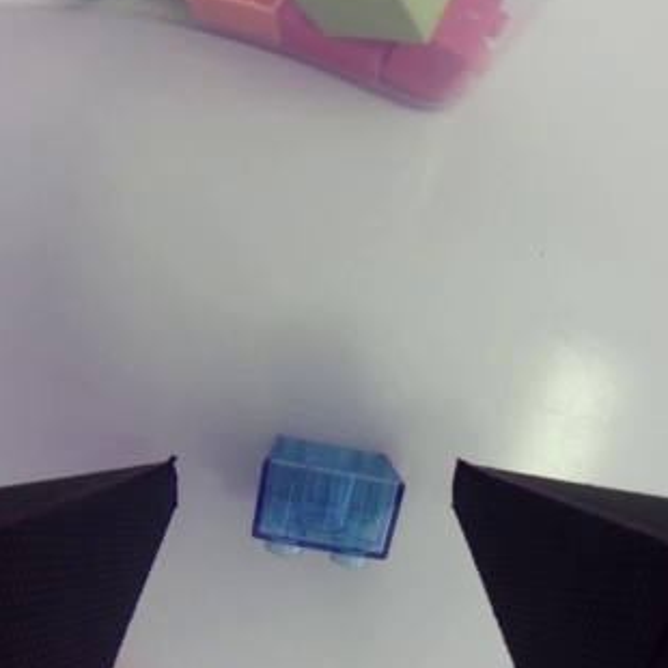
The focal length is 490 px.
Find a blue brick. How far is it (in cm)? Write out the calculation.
Location: (330, 503)
Endpoints: (259, 489), (397, 514)
Apparent span = √((397 − 259)² + (514 − 489)²) = 140 px
Real span ≈ 3.1 cm
Depth = focal length × real span ÷ apparent span = 490 × 3.1 ÷ 140 = 10.8 cm
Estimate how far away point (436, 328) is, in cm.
13.5
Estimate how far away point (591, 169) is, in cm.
13.6
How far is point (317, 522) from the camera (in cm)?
10.4
